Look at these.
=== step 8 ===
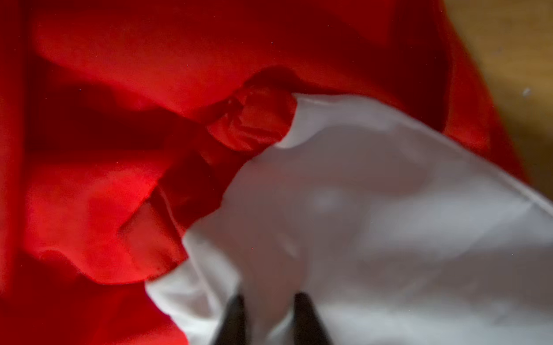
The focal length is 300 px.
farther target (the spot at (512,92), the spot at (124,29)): The spot at (512,92)
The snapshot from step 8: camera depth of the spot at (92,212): 0.12 m
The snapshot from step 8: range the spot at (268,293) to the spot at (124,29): 0.10 m
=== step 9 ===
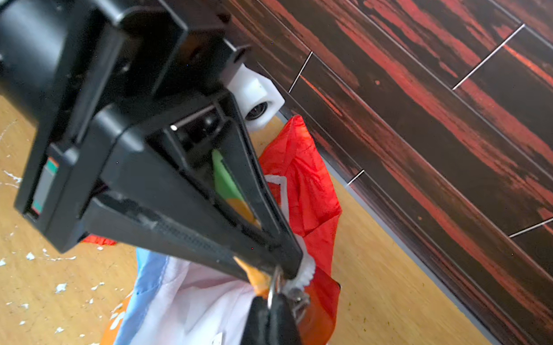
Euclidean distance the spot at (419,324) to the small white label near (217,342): 0.43 m
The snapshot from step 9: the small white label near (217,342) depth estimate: 0.25 m
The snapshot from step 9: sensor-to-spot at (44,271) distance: 0.34 m
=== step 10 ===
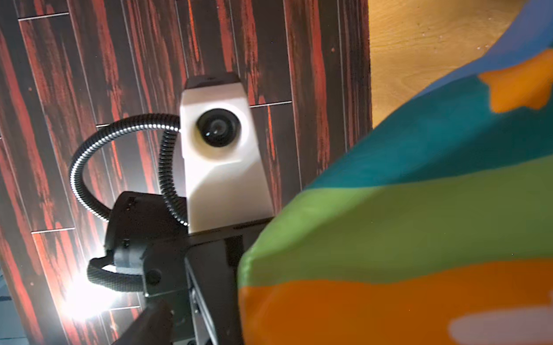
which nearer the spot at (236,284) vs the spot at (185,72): The spot at (236,284)
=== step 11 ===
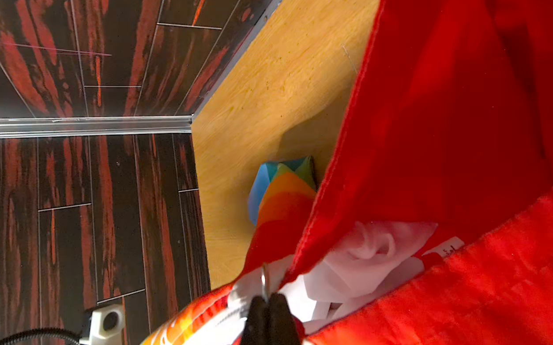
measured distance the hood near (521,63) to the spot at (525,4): 0.03 m
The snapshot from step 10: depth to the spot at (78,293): 0.79 m
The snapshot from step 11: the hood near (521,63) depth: 0.18 m
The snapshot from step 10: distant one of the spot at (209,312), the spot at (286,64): The spot at (286,64)
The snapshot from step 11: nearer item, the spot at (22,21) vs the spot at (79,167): The spot at (22,21)
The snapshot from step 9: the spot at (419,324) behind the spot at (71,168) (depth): 0.45 m
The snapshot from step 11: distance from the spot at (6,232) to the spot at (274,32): 0.75 m
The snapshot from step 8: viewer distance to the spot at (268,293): 0.09 m
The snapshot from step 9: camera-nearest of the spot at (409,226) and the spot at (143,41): The spot at (143,41)
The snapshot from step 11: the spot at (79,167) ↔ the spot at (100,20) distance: 0.49 m
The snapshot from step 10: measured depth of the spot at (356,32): 0.62 m
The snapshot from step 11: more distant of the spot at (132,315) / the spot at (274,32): The spot at (132,315)
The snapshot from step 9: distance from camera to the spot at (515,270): 0.54 m
